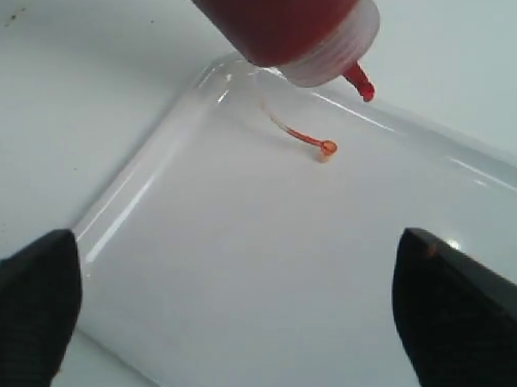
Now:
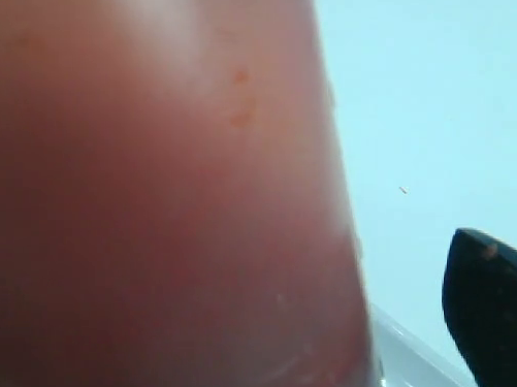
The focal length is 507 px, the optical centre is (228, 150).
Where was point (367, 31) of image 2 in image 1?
out of view
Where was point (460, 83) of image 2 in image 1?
out of view
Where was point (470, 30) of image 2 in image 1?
out of view
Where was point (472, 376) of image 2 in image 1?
moved
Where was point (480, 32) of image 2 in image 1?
out of view
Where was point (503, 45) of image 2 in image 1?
out of view
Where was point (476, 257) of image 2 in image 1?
on the gripper
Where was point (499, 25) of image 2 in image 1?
out of view
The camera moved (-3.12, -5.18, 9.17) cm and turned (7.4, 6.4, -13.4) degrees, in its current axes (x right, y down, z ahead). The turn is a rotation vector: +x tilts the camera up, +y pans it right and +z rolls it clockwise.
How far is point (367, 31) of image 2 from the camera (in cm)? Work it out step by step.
Same point in image 1: out of view, so can't triangulate
Estimated depth ≈ 39.0 cm
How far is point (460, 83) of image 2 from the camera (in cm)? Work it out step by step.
Same point in image 1: out of view, so can't triangulate
Estimated depth ≈ 37.1 cm
